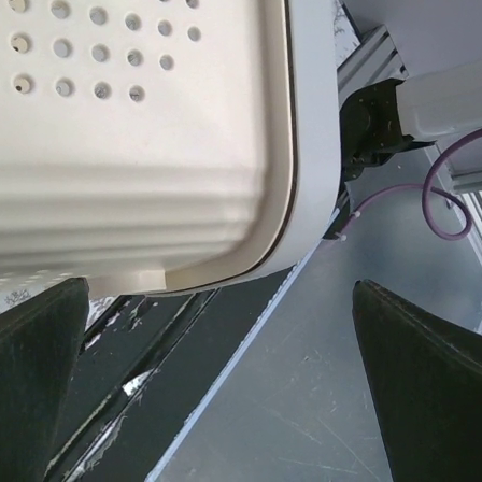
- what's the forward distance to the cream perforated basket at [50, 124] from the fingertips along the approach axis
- 1.7 centimeters
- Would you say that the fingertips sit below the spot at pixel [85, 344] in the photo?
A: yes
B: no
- B
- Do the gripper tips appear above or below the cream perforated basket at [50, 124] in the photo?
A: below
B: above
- A
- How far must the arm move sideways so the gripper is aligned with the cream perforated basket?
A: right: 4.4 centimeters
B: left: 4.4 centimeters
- B
